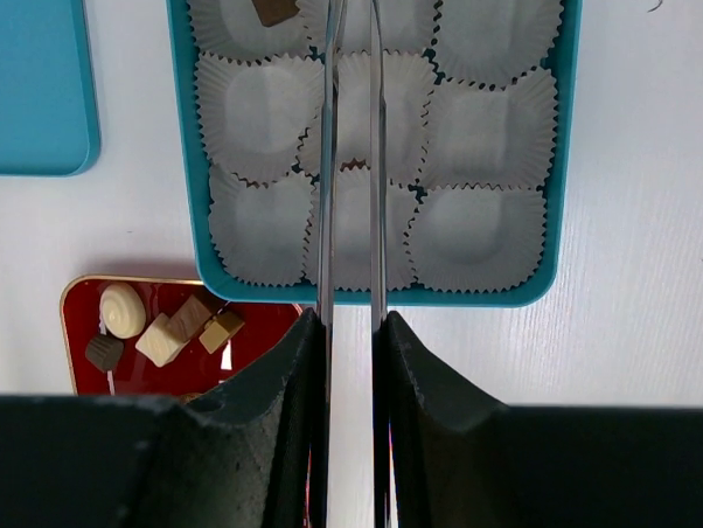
Say the depth of the spot at pixel (197,333). Tell me briefly.
Answer: The camera is 30.3 cm from the spot at pixel (197,333).
Quick one: depth of the spot at pixel (498,210)? Tell me briefly.
Answer: Its depth is about 26.2 cm.
How much distance separates the camera from the spot at pixel (587,119)? Tell me briefly.
Answer: It's 24.7 cm away.
Give me the depth of the spot at pixel (515,384). Tell me briefly.
Answer: The spot at pixel (515,384) sits about 29.6 cm away.
Depth estimate for the spot at pixel (458,44), please. Tell me briefly.
Answer: The spot at pixel (458,44) sits about 23.1 cm away.
